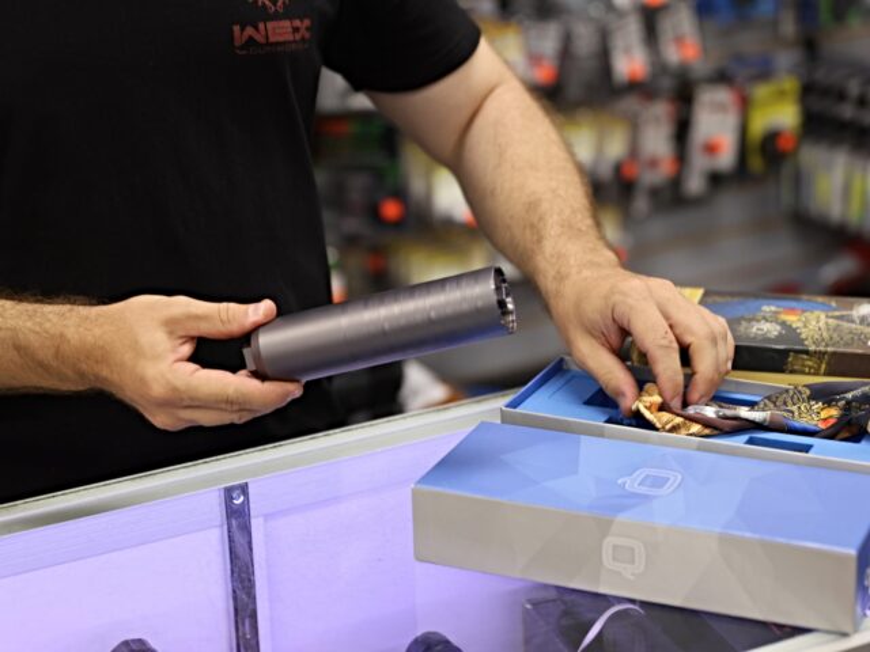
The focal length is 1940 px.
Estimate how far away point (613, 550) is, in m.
1.33
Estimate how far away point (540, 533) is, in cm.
135.4
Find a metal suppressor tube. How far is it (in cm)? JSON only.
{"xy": [385, 328], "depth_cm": 139.3}
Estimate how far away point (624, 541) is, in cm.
132.9
